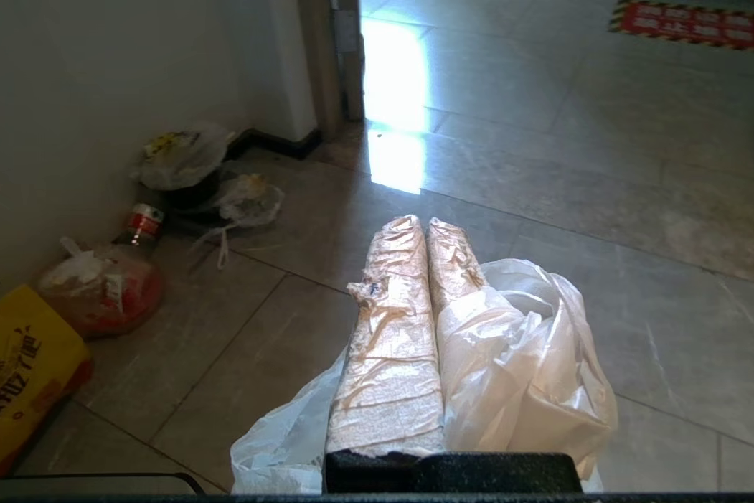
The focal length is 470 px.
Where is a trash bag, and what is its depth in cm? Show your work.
Position in the image: (184, 153)
Opposite edges: (130, 175), (226, 144)
Apparent size = √((226 - 130)² + (175 - 144)²) = 101 px
Actual size ≈ 21.4 cm
Depth = focal length × actual size / apparent size = 470 × 21.4 / 101 = 99.6 cm
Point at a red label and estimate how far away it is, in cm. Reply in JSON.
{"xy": [707, 29], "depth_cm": 183.1}
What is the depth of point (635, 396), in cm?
78.8
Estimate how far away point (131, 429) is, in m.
0.782
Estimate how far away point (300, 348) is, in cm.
87.9
